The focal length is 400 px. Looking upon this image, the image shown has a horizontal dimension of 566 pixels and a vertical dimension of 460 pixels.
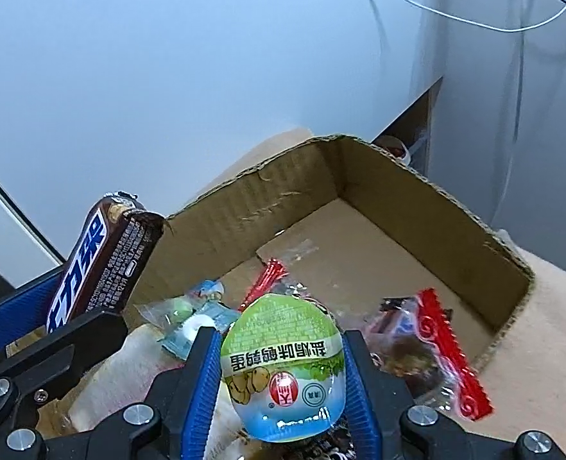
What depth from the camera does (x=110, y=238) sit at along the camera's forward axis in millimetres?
119

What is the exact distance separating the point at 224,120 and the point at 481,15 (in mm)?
448

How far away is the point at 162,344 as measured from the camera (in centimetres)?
20.3

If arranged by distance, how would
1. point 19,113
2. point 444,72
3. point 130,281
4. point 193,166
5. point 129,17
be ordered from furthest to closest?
point 444,72, point 193,166, point 129,17, point 19,113, point 130,281

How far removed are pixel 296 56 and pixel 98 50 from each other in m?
0.199

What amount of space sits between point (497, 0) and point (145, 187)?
0.540 metres

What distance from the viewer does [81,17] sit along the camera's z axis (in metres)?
0.201

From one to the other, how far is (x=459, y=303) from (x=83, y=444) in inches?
8.44

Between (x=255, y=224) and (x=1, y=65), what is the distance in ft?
0.648

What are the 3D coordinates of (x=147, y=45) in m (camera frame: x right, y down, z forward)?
(-0.095, -0.131, 0.247)

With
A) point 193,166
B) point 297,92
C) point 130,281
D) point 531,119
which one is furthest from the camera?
point 531,119

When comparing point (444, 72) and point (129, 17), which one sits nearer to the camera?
point (129, 17)

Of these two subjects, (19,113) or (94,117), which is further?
(94,117)

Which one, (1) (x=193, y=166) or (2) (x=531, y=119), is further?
(2) (x=531, y=119)

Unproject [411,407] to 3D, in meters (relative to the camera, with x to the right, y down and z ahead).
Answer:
(0.029, 0.040, 0.080)

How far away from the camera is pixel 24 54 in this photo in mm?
185

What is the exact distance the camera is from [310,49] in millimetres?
367

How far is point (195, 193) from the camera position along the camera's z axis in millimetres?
347

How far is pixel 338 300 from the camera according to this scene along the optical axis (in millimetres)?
239

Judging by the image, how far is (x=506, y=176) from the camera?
64.3 centimetres

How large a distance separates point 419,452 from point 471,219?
0.146 metres

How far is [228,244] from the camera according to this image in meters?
0.260

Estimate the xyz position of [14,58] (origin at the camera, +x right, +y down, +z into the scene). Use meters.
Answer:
(-0.161, -0.105, 0.182)
